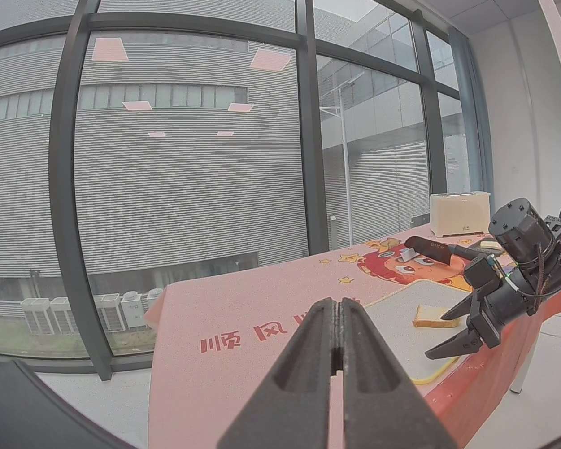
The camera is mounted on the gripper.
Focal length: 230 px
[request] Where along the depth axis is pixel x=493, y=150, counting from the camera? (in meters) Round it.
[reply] 1.94 m
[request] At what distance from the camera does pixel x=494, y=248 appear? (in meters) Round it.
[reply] 0.54 m
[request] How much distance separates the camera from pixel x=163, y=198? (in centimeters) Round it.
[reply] 125 cm
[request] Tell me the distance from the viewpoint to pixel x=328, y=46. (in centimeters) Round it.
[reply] 138 cm
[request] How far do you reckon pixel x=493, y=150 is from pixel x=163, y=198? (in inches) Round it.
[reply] 129 in
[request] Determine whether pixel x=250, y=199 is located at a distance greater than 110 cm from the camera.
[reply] yep
